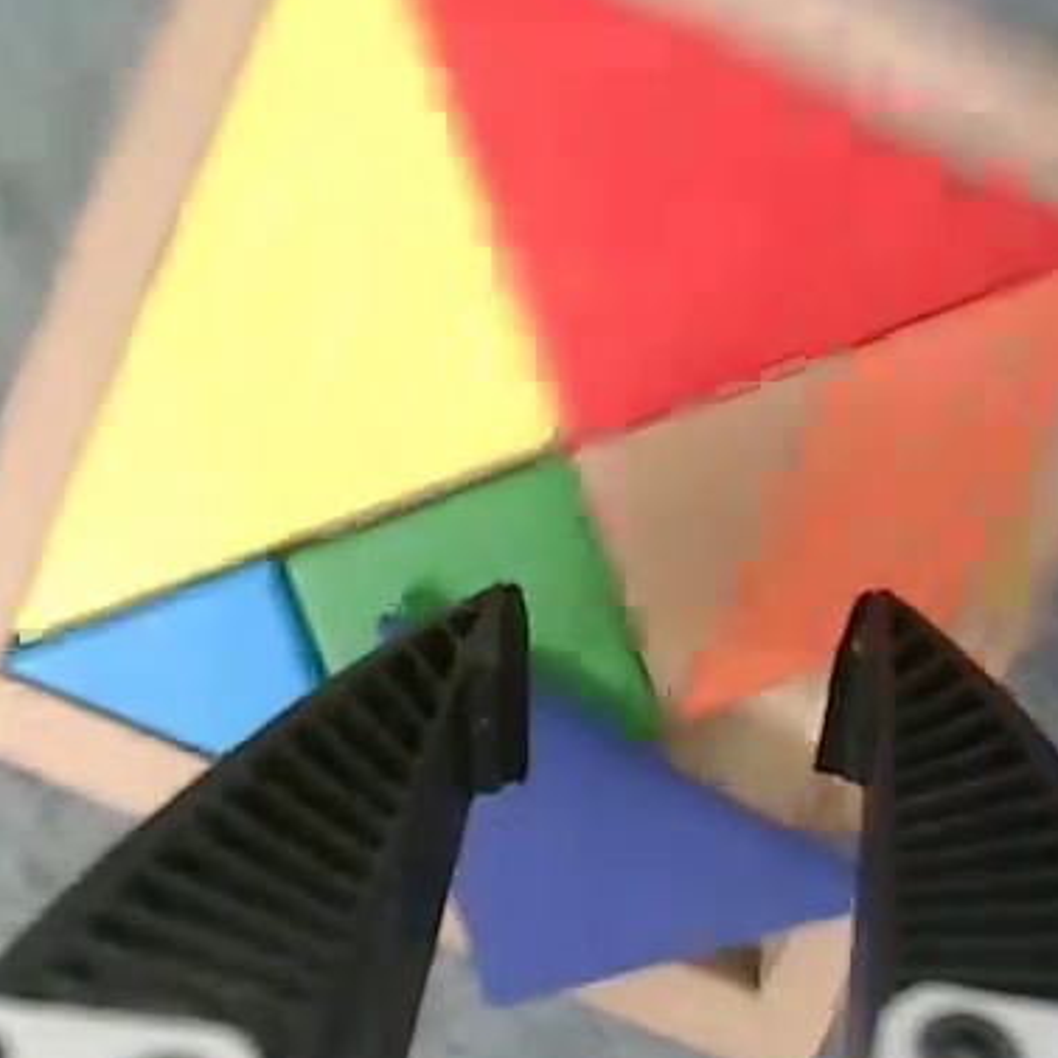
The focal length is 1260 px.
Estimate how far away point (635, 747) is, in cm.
15.3
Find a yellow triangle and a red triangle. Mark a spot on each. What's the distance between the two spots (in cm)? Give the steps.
Yellow triangle: at (329, 363), depth ≈ 14.9 cm
Red triangle: at (708, 228), depth ≈ 14.8 cm
Gap in the image plane ≈ 4.7 cm
Depth gap = 14.9 − 14.8 = 0.1 cm
Straight-line distance = √(gap in the image plane² + depth gap²) = √(4.7² + 0.1²) = 4.7 cm
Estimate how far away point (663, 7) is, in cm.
14.5
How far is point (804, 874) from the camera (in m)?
0.152
